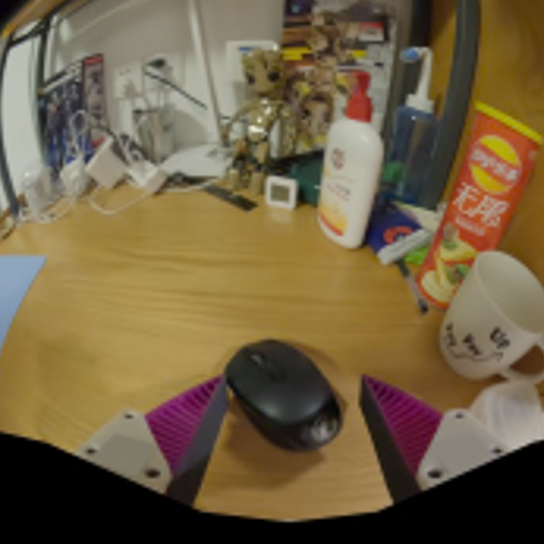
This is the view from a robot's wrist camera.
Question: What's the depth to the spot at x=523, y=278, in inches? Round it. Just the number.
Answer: 7

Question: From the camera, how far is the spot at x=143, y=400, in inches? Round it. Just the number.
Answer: 8

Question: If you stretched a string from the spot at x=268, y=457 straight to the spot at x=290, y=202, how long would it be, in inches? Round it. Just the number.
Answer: 12

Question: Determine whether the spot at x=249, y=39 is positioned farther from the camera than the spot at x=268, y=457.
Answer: yes

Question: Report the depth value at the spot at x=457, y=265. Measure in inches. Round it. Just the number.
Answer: 9

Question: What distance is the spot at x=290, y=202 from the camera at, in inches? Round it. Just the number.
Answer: 15

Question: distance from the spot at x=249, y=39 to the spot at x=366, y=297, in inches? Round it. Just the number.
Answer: 19

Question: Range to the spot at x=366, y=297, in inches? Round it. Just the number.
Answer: 11

